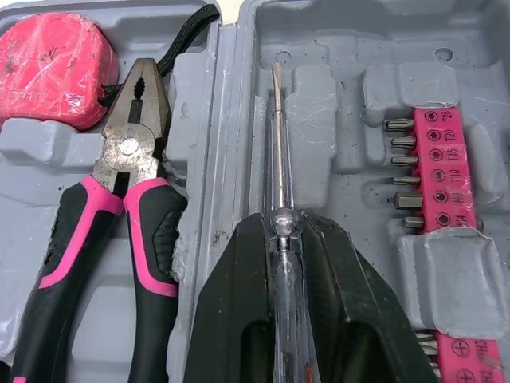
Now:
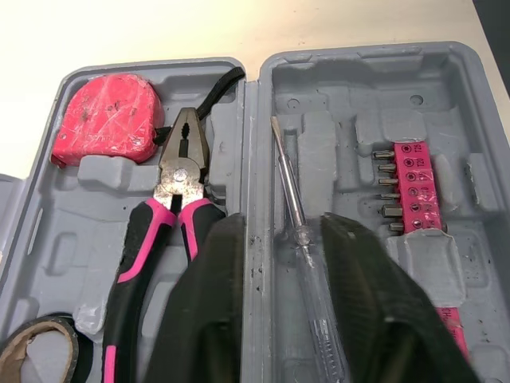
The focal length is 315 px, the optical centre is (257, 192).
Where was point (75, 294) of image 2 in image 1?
out of view
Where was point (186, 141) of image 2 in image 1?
[139, 102]
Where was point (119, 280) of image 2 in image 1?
[41, 285]
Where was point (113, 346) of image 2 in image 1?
[22, 377]
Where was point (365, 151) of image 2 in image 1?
[374, 119]
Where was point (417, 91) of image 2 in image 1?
[446, 43]
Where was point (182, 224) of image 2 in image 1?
[127, 212]
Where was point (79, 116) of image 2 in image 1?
[2, 66]
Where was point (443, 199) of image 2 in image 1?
[480, 186]
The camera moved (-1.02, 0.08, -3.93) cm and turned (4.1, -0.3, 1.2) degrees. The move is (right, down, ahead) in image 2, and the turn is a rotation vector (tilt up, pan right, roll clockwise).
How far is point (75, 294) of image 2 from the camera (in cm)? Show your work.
In image 1: out of view, so can't triangulate
Depth by eye: about 15.7 cm
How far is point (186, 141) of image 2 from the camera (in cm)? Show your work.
In image 1: (139, 102)
Lens distortion: small
Corrected for the turn = (139, 102) rotated by (-4.1, 0.3, -1.2) degrees = (141, 128)
Shift in x = 141 - 186 = -45 px
Pixels from centre = 141 - 257 = -116 px
Depth = (focal length * move right - pixels from centre * move ahead) / shift = (315 * (-1.02) - (-116) * (-3.93)) / (-45) = (-321.3 - 455.88) / (-45) = -777.18 / (-45) = 17.3 cm
